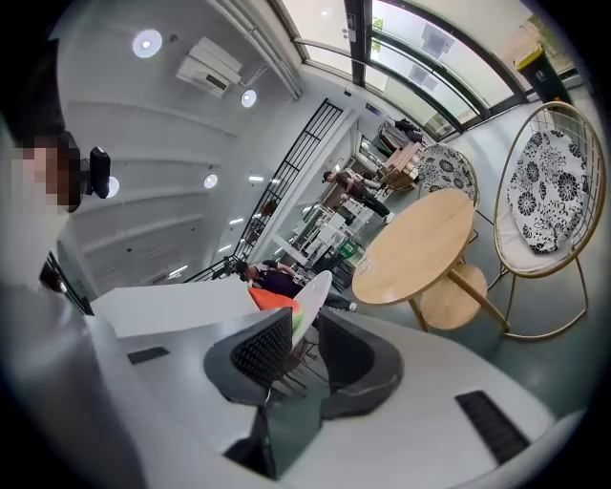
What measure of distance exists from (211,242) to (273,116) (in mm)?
6087

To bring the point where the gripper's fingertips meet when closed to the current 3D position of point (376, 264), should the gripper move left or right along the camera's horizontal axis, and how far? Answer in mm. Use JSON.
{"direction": "right", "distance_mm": 300}

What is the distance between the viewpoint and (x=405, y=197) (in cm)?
273.1

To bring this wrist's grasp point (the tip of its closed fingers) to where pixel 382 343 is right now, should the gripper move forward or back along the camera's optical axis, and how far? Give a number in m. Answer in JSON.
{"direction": "back", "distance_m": 0.051}

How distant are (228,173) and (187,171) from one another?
59.66 inches

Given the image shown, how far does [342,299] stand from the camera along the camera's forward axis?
1588 mm

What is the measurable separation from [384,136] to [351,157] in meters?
3.00

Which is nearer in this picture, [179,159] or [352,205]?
[179,159]

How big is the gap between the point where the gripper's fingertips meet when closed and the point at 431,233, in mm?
481

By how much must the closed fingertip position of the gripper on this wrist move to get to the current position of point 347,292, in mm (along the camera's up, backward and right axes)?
(-797, -2094, 663)

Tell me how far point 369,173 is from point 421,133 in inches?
141.14

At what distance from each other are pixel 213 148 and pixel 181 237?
387.2cm

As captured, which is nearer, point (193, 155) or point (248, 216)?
point (193, 155)

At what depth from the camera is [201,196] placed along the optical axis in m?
4.88

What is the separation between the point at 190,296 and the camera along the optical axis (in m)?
2.63

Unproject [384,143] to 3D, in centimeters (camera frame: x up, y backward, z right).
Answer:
(251.0, -311.3, 204.2)

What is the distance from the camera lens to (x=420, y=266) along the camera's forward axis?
1.068 feet

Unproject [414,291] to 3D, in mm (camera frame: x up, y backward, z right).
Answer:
(-123, -286, 257)

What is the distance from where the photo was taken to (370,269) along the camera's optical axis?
0.57 meters

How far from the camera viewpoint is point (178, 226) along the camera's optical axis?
4.68 m

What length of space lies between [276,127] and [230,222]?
4.32m

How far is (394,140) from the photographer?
269.5cm

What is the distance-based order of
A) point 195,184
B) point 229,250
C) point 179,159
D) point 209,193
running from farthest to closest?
1. point 229,250
2. point 209,193
3. point 195,184
4. point 179,159

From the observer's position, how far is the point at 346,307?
1.53 meters

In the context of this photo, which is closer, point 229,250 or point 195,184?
point 195,184

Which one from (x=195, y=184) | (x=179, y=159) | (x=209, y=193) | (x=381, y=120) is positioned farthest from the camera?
(x=209, y=193)

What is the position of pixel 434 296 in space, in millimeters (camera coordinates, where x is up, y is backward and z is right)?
(-298, -581, 673)
